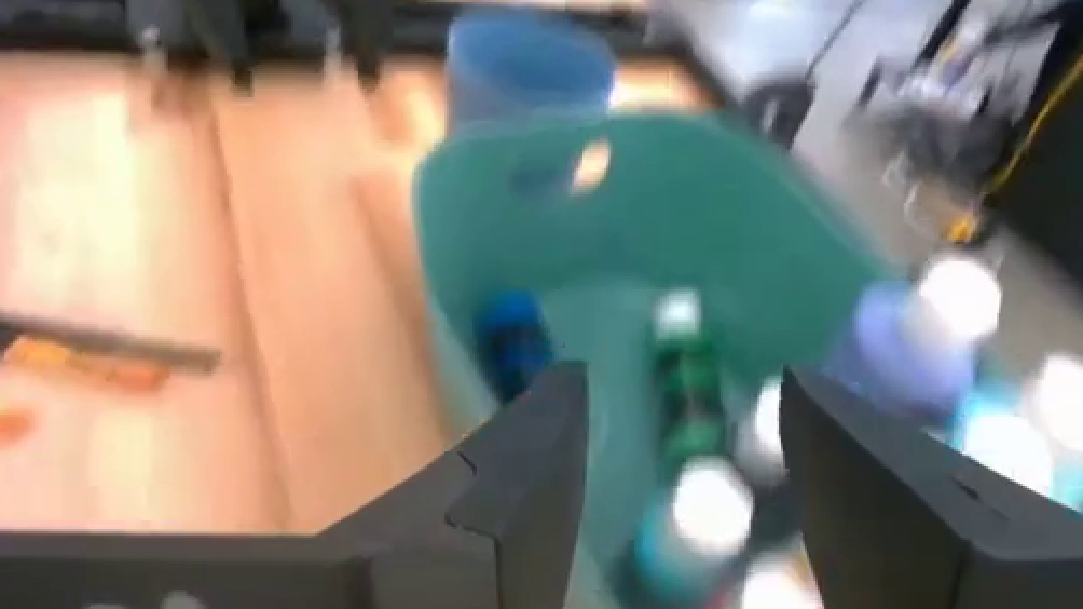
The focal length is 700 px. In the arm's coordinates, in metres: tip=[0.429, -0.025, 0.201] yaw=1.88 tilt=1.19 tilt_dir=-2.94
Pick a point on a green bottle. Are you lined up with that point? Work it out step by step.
Green bottle: pixel (684, 379)
Spot straight below the gripper: below the image
Offset right in the image ≈ 0.063 m
Offset up in the image ≈ 0.159 m
Image right, in the arm's axes = (cos(yaw), sin(yaw)) = (cos(1.88), sin(1.88)) = (-0.304, 0.953)
Image up, in the arm's axes = (-sin(yaw), cos(yaw)) = (-0.953, -0.304)
Move = offset right * image right + offset up * image up = 0.063 * (-0.304, 0.953) + 0.159 * (-0.953, -0.304) = (-0.171, 0.012) m
New position = tip + move = (0.429, -0.025) + (-0.171, 0.012) = (0.258, -0.013) m
Distance to move = sqrt((-0.171)^2 + 0.012^2) = 0.171 m
Lined up (within 0.02 m)? 0.171 >= 0.02, so no
